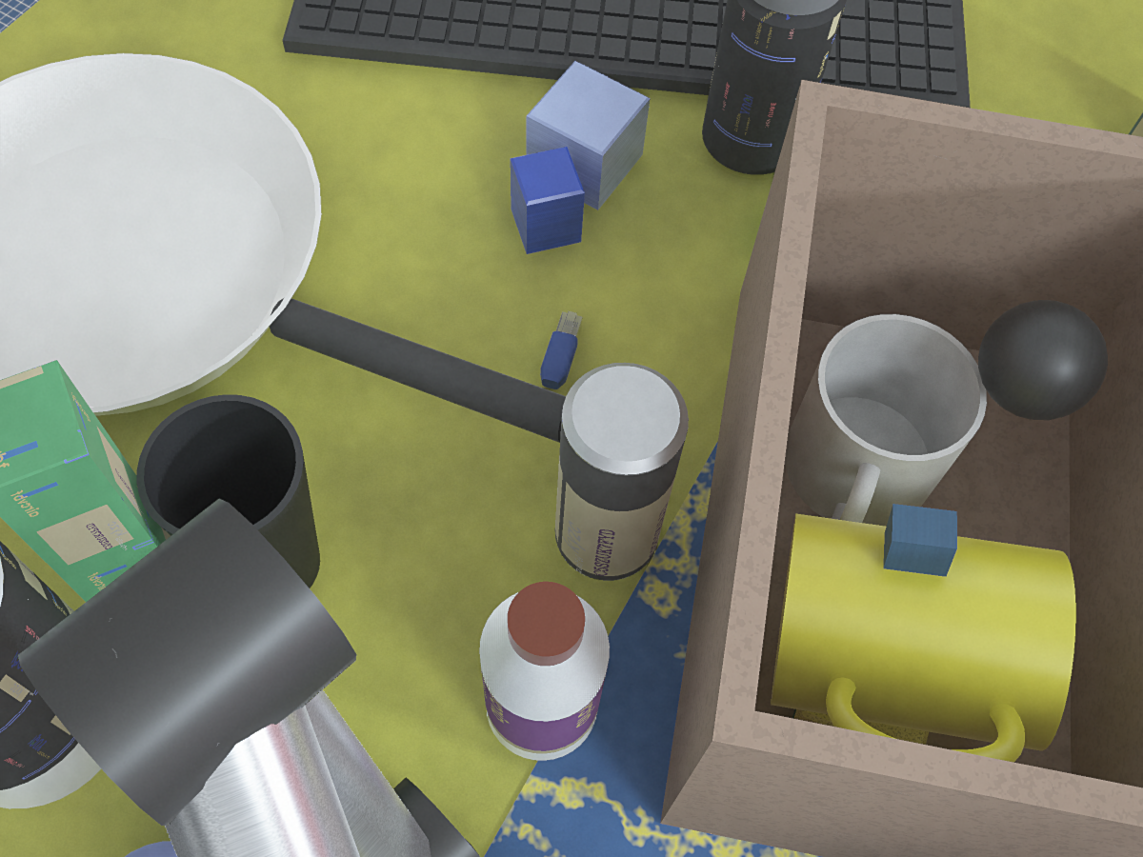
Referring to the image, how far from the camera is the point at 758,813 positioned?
0.482m

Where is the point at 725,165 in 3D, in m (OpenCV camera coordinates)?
(0.093, -0.160, 0.716)

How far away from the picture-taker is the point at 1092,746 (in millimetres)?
540

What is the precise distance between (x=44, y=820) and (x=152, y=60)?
0.422 m

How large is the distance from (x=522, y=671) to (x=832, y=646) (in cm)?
12.7

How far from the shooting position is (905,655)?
47.4 cm

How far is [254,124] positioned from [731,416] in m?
0.332

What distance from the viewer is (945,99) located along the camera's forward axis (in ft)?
2.420

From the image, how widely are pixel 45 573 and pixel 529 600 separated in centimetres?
28.1

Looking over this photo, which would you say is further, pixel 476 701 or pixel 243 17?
pixel 243 17

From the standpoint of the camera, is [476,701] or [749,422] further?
[476,701]

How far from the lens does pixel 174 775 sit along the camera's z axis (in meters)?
0.265

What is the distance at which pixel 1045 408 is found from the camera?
1.737 feet

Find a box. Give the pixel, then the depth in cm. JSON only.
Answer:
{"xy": [69, 483], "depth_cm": 42.6}

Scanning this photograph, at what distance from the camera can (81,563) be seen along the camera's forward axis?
0.478 metres

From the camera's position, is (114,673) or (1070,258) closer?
(114,673)

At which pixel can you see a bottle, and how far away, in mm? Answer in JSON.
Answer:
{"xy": [543, 670], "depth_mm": 462}

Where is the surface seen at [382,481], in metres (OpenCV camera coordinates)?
(-0.099, 0.028, 0.619)

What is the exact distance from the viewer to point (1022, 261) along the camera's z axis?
591 millimetres
